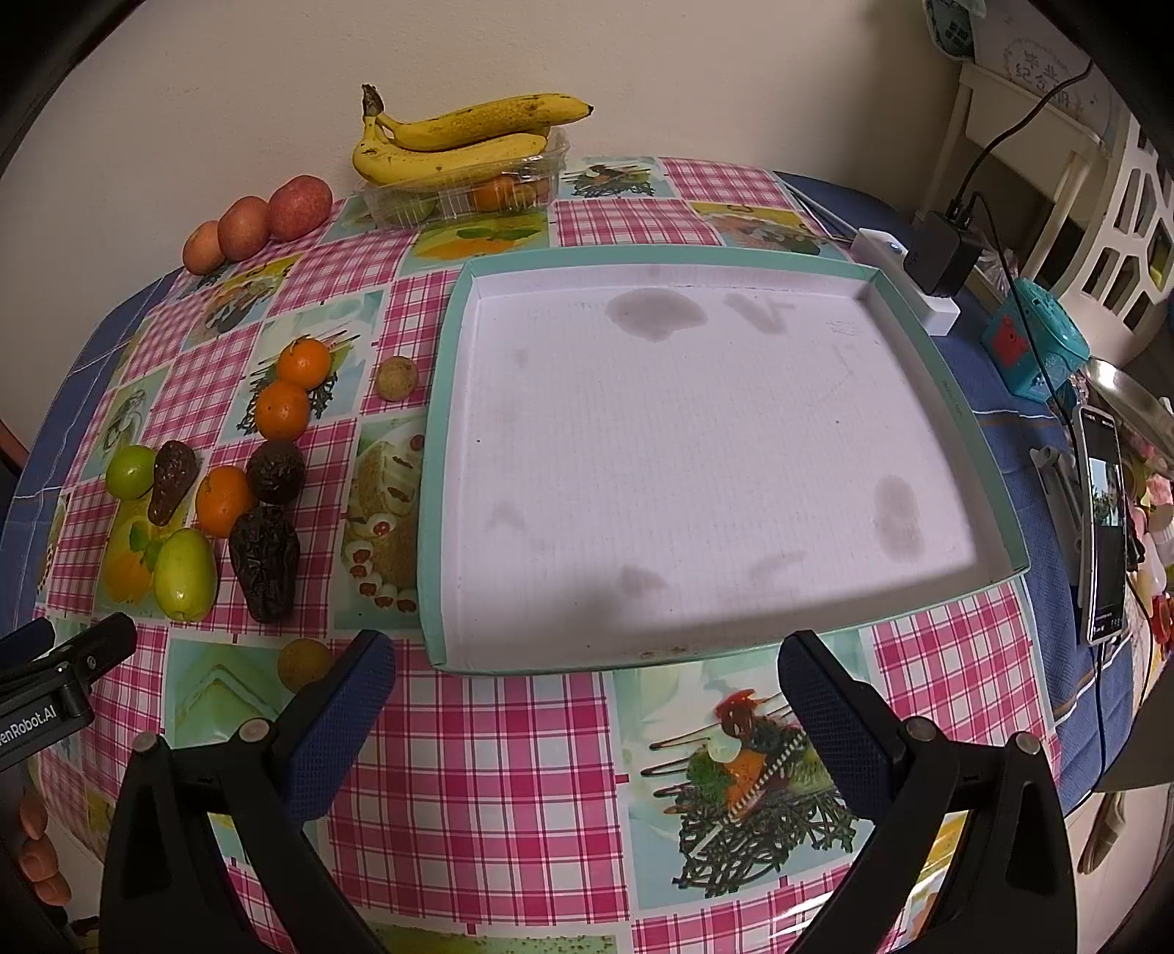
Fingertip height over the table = 4.9 cm
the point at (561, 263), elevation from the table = 2.5 cm
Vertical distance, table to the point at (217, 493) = 2.9 cm
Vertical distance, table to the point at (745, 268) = 2.1 cm
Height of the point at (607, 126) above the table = 4.1 cm
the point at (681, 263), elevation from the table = 2.2 cm
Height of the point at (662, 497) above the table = 0.0 cm
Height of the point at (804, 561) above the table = 0.0 cm
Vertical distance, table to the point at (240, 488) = 2.1 cm
